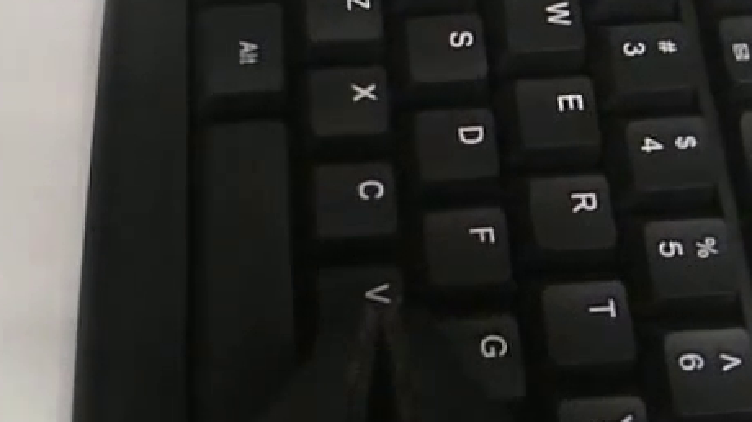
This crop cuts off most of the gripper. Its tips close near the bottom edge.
**What is the remaining forward travel for the fingers to reach the keyboard at pixel (x=505, y=77)? Round it.**
~5 cm

**From the wrist camera view, is the keyboard at pixel (x=505, y=77) on the gripper's left side? Write 1 for yes and 0 for no.**
0

